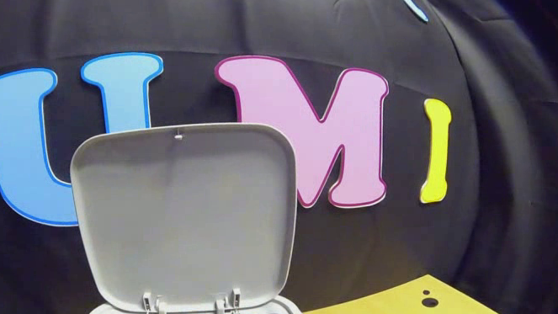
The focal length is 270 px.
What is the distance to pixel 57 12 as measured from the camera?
0.284 m

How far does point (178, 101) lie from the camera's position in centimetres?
38.9

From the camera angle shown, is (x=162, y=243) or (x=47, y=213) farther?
(x=47, y=213)

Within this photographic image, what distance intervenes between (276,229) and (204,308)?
0.118 metres

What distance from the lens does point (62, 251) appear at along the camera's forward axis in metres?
0.318

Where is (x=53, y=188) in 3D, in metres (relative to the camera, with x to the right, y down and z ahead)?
(-0.341, 0.043, 0.303)

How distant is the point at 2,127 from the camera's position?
0.837ft

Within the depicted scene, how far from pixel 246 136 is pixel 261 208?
72 millimetres

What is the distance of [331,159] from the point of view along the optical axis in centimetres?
49.8

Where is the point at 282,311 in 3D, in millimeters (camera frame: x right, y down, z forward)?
(16, 171, 232)

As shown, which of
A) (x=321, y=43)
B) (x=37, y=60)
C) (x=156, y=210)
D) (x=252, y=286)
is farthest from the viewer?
(x=321, y=43)

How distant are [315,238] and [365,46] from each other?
18.42 inches

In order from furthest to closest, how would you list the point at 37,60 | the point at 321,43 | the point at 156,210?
the point at 321,43, the point at 37,60, the point at 156,210

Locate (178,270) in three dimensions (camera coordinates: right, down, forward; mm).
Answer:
(-88, 119, 214)

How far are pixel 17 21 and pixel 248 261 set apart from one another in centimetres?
57.1

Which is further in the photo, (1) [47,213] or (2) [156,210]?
(1) [47,213]

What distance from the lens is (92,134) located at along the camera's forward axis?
13.06 inches

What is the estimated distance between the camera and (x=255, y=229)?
23.6cm

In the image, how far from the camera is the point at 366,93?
0.518m

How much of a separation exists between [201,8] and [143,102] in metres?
0.221

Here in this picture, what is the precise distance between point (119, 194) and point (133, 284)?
4.12 inches

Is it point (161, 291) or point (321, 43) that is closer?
point (161, 291)

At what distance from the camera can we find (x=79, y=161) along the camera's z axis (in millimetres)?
170
